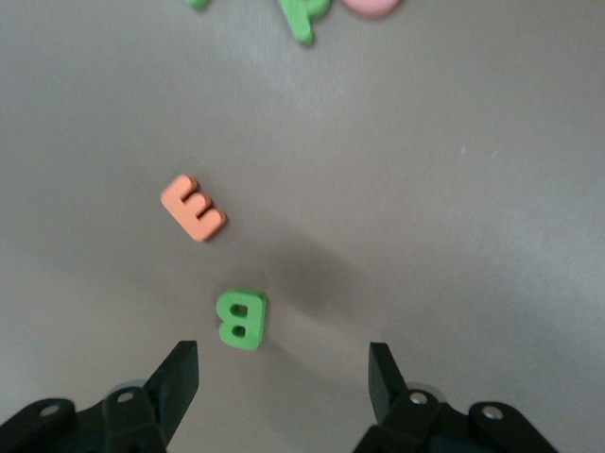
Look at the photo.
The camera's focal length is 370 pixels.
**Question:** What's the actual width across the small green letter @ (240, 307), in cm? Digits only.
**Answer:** 2.5

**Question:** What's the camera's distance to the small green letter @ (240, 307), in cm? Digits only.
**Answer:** 20.0

